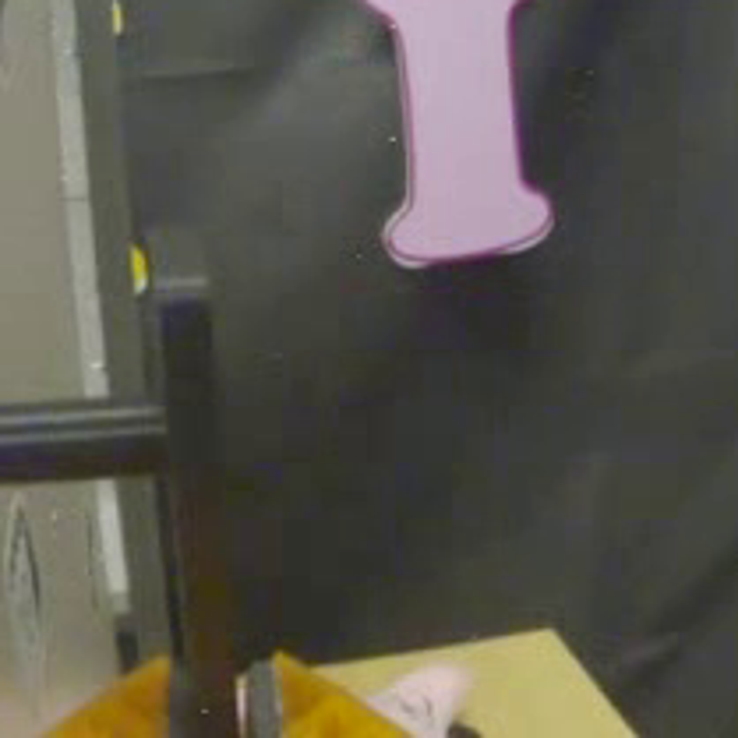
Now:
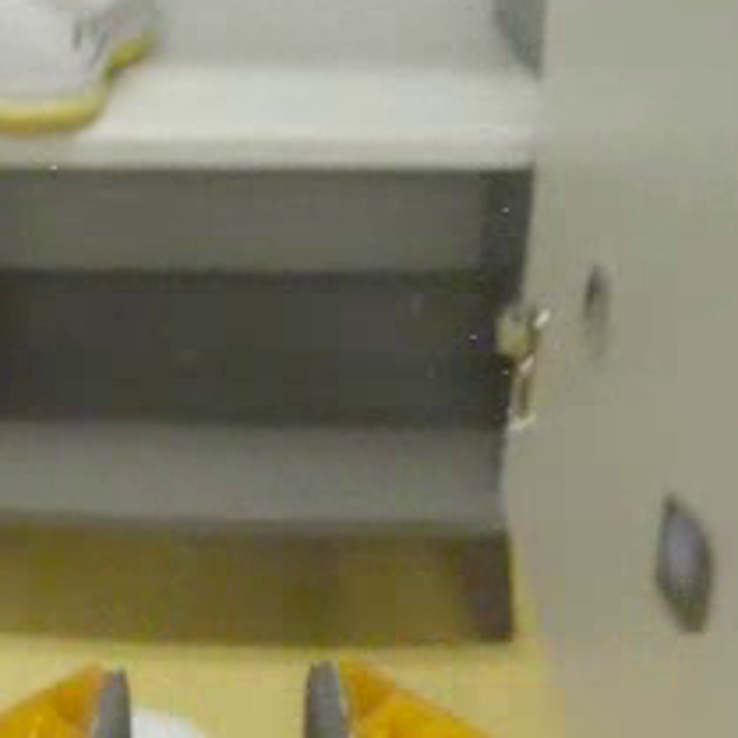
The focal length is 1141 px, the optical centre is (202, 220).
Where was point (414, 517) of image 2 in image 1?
out of view
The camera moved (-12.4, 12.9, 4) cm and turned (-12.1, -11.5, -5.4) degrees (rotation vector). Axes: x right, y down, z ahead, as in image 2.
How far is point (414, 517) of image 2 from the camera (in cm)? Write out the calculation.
Same point in image 1: out of view, so can't triangulate
Depth by eye ≈ 53.5 cm
